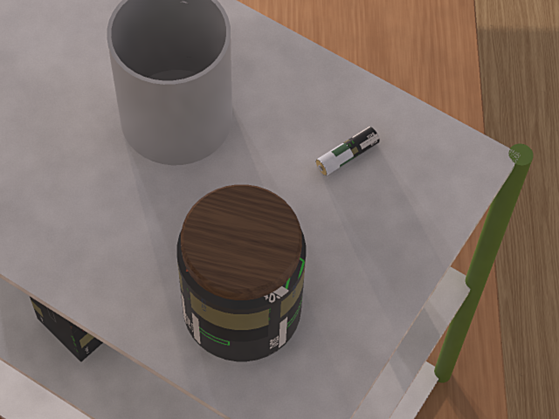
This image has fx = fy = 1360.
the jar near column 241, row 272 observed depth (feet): 2.8
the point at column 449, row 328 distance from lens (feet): 4.4
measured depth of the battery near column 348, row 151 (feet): 3.3
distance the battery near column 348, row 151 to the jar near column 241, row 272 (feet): 0.6
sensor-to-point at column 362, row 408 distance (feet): 3.9
